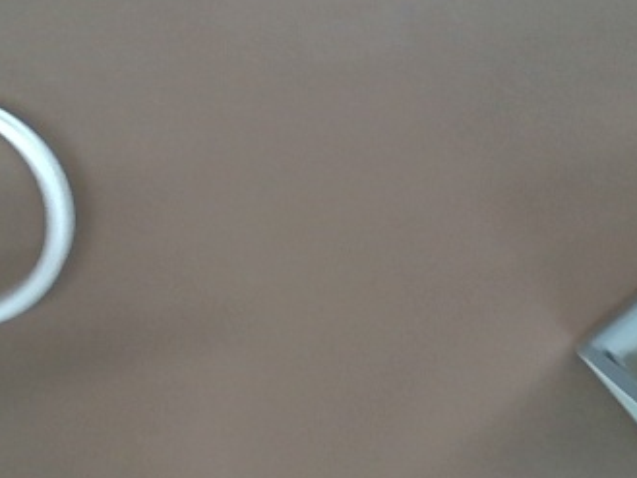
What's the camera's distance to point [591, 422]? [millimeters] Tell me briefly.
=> Looks like 640 millimetres.
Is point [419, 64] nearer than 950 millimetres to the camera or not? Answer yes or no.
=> Yes.
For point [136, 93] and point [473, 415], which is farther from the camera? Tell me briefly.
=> Point [473, 415], it's more distant.
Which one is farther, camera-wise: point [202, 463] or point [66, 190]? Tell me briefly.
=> I think point [202, 463].
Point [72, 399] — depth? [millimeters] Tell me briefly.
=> Estimated at 563 millimetres.
